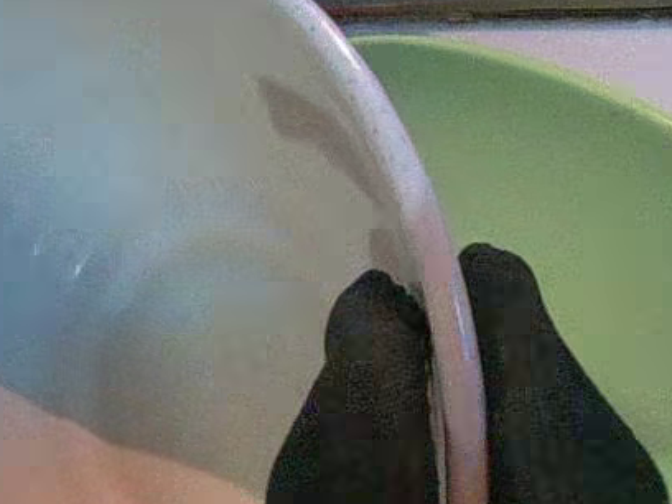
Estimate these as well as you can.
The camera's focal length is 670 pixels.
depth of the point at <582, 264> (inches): 4.7
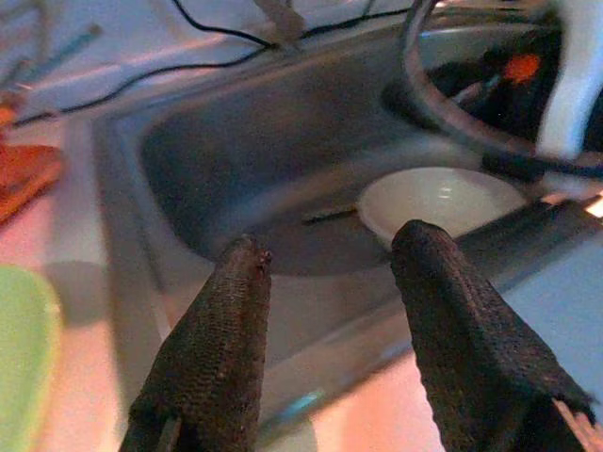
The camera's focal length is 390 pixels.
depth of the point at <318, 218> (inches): 18.2
